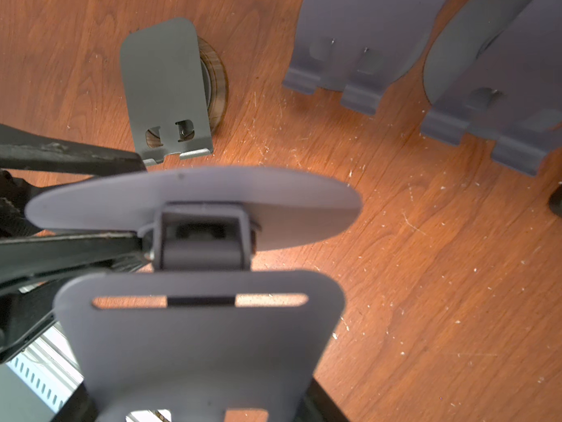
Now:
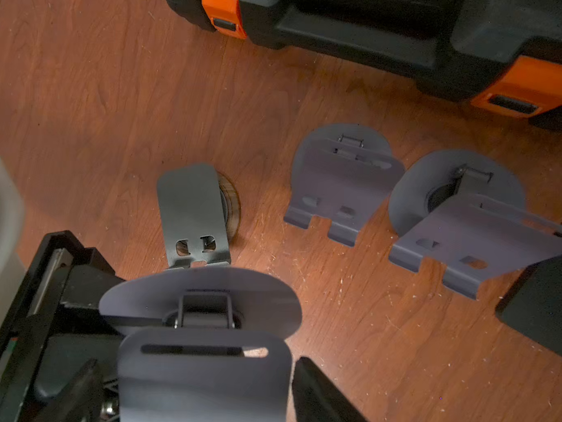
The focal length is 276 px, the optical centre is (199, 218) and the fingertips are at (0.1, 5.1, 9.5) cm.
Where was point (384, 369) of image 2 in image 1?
[392, 278]
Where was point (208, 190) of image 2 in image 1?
[188, 56]
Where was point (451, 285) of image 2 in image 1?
[504, 160]
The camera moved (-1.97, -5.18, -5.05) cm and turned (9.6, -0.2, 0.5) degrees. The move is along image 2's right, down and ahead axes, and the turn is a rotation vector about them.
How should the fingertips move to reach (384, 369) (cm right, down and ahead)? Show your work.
In image 1: (392, 278)
Lens distortion: small, but non-square pixels can throw off triangulation
Depth: about 24.5 cm
Right of the camera: about 16.5 cm
Down from the camera: about 12.6 cm
Offset = (right, down, depth) - fingertips = (16.5, 12.6, 24.5) - (0.1, 5.1, 9.5) = (16.4, 7.5, 15.0) cm
Would the fingertips close on that exact spot? no
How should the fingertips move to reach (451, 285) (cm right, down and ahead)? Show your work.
In image 1: (504, 160)
Lens distortion: small, but non-square pixels can throw off triangulation
Depth: about 20.3 cm
Right of the camera: about 18.6 cm
Down from the camera: about 4.6 cm
Offset = (right, down, depth) - fingertips = (18.6, 4.6, 20.3) - (0.1, 5.1, 9.5) = (18.5, -0.5, 10.8) cm
Would the fingertips close on that exact spot? no
